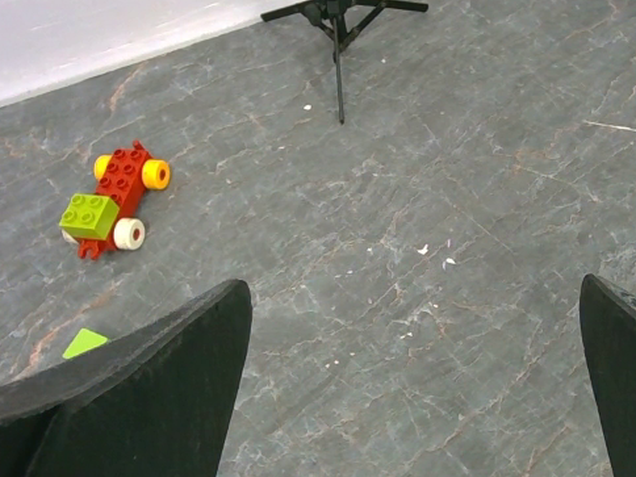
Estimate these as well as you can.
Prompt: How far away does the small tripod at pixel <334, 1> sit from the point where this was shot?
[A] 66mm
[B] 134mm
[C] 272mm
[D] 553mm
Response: [D]

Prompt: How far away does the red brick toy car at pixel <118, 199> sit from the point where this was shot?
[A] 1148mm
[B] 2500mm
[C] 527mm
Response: [C]

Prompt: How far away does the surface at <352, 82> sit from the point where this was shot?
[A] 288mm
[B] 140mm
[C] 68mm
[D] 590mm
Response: [D]

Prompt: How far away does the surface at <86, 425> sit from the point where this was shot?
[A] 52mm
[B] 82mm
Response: [B]

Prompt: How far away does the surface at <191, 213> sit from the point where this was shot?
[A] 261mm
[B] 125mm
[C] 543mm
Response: [C]

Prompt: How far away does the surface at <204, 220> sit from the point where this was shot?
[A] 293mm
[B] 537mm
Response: [B]

